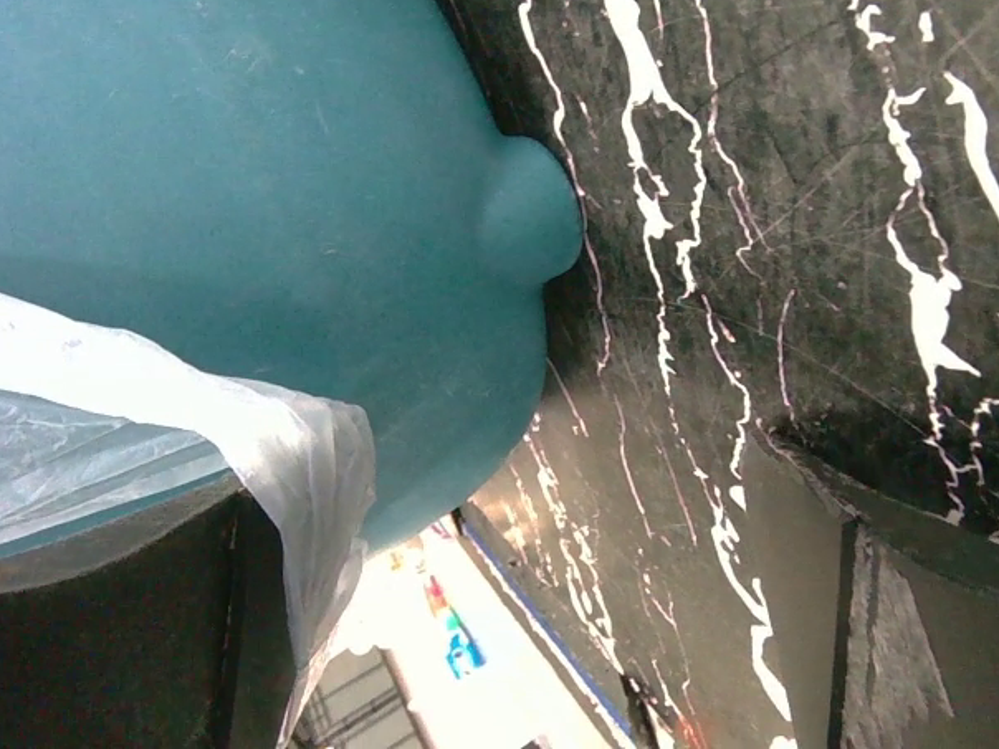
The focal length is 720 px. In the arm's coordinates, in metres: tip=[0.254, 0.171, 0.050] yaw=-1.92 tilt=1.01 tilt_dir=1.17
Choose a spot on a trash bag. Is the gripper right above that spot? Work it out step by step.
Trash bag: pixel (50, 425)
Where the gripper would land: (691, 367)
Error right in the image ≈ -0.042 m
Error up in the image ≈ 0.017 m (measured in the arm's xy plane; from this camera angle, the point appears below the landing spot)
Image right, in the arm's axes = (cos(yaw), sin(yaw)) = (cos(-1.92), sin(-1.92)) = (-0.342, -0.940)
Image up, in the arm's axes = (-sin(yaw), cos(yaw)) = (0.940, -0.342)
Move = error right * image right + error up * image up = -0.042 * (-0.342, -0.940) + 0.017 * (0.940, -0.342) = (0.030, 0.034) m
Goal = tip + move = (0.254, 0.171) + (0.030, 0.034) = (0.284, 0.205) m
Length of the move = sqrt(0.030^2 + 0.034^2) = 0.045 m
Lined up (within 0.02 m)? 0.045 >= 0.02, so no
